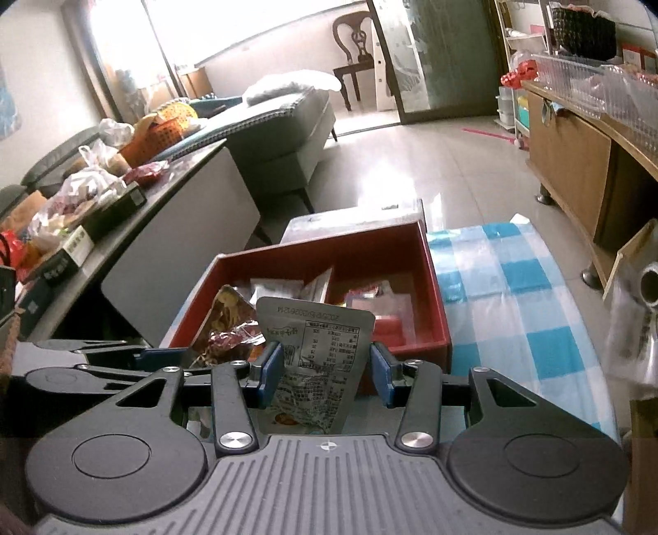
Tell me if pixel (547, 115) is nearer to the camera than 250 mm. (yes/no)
No
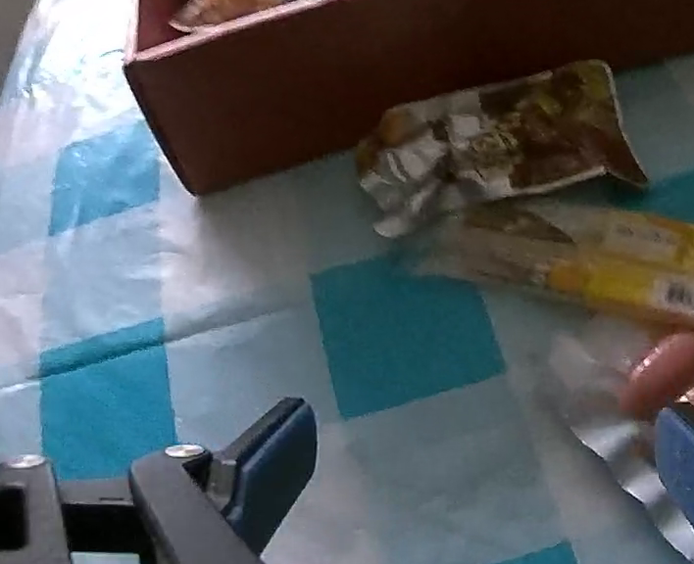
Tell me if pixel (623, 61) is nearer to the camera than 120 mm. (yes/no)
No
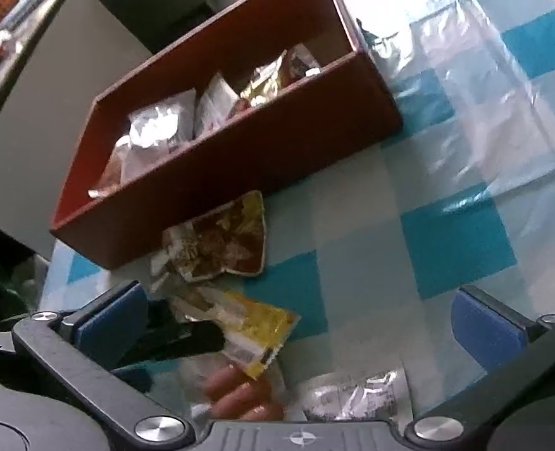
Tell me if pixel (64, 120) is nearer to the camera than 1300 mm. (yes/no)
Yes
